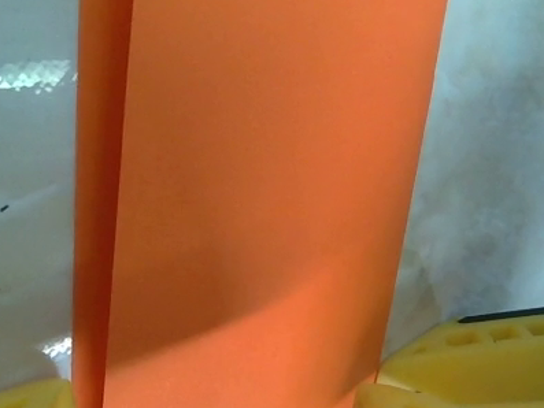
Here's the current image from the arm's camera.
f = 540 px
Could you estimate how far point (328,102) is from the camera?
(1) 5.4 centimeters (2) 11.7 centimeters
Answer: 2
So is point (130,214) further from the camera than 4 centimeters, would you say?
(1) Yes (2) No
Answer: 1
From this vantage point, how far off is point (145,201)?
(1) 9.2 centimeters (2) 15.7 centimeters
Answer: 1
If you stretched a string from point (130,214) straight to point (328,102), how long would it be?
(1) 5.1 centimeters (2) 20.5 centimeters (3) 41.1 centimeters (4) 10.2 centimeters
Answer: 1
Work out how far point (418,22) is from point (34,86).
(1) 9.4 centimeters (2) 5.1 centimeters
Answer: 1
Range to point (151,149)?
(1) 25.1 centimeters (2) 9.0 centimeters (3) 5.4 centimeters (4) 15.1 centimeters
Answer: 2
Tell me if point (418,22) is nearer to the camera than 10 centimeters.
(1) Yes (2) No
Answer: 2
